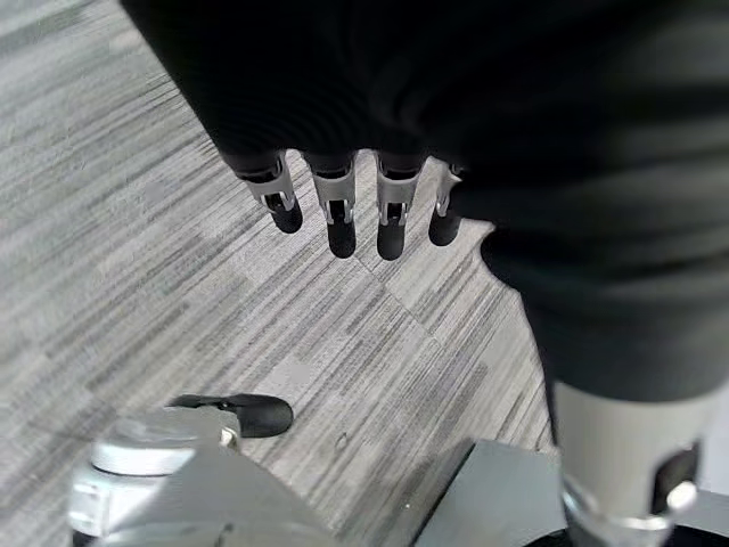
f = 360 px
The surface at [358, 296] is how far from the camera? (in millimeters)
648

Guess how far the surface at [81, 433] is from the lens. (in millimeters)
467

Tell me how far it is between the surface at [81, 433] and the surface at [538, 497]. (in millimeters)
623

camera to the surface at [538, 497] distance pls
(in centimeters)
49.6

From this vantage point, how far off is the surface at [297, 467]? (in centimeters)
56.4

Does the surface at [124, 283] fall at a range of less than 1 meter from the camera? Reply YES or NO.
YES

